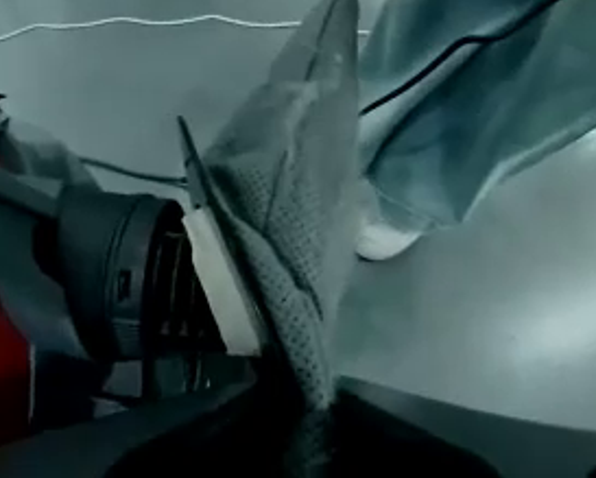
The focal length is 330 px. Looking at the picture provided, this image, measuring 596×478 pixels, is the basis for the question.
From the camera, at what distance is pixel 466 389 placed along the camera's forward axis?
0.50 metres

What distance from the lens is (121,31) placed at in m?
0.64

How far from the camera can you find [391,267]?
0.55m

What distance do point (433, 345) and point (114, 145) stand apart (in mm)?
667

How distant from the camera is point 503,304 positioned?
21.92 inches

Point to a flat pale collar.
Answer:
[225,282]

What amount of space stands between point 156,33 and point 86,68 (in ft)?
0.59

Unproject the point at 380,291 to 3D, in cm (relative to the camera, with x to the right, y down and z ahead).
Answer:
(13.7, 8.7, 53.6)

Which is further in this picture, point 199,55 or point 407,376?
point 199,55

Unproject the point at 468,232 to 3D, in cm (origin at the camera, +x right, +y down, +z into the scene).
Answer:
(32.5, -1.0, 59.2)

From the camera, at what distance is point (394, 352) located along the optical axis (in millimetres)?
505

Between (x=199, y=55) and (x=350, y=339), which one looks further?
(x=199, y=55)

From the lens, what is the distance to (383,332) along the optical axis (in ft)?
1.68

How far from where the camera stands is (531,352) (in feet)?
1.76

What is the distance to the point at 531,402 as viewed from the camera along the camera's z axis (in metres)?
0.51

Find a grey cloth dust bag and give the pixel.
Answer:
(295, 177)

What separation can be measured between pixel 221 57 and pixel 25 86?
451mm

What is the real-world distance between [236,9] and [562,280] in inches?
38.52

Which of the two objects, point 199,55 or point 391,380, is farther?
point 199,55
